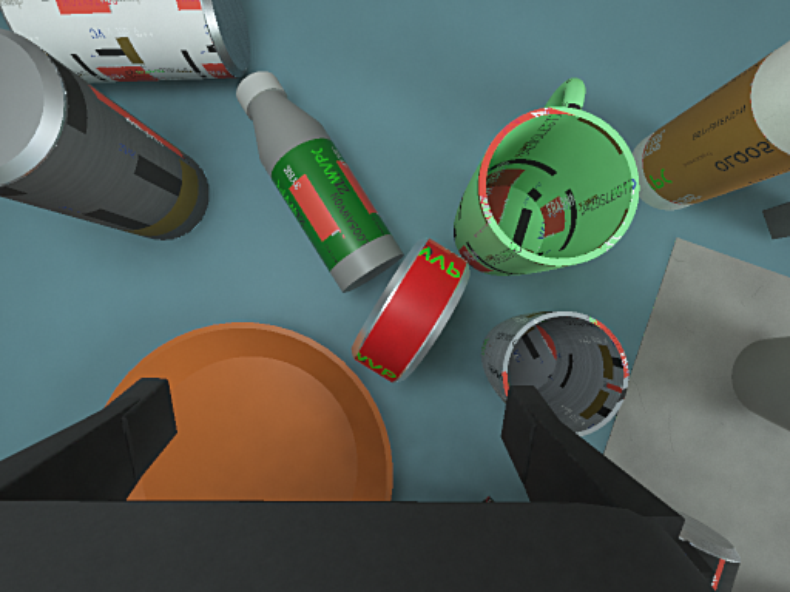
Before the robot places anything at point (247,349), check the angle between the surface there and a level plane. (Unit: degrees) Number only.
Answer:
34
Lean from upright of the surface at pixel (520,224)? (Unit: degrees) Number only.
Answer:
90
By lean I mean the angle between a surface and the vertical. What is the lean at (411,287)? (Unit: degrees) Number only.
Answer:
78
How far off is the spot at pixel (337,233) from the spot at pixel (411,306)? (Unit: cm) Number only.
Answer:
7
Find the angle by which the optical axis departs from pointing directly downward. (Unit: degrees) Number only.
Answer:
2
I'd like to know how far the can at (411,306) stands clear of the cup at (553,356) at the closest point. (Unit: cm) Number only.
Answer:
3
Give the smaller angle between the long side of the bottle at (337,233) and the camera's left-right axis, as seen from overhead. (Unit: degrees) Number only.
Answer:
58
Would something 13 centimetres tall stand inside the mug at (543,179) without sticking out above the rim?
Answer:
No
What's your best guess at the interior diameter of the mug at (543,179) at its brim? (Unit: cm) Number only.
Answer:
7
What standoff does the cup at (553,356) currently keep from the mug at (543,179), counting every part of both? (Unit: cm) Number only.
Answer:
2
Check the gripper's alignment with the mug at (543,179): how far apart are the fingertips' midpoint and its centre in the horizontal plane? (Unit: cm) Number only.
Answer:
13
